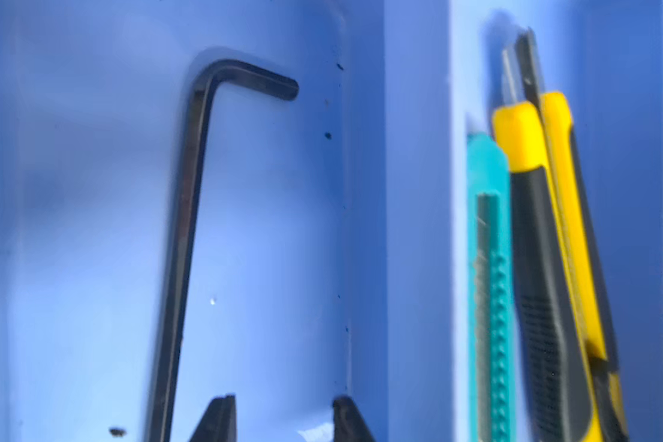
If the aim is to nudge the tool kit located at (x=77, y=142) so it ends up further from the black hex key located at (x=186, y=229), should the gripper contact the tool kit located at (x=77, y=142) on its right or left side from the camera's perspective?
right
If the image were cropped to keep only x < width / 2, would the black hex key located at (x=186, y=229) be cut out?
no
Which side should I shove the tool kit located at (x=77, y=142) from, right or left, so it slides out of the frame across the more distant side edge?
left
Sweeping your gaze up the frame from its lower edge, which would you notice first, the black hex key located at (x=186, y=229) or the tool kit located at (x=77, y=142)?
the black hex key
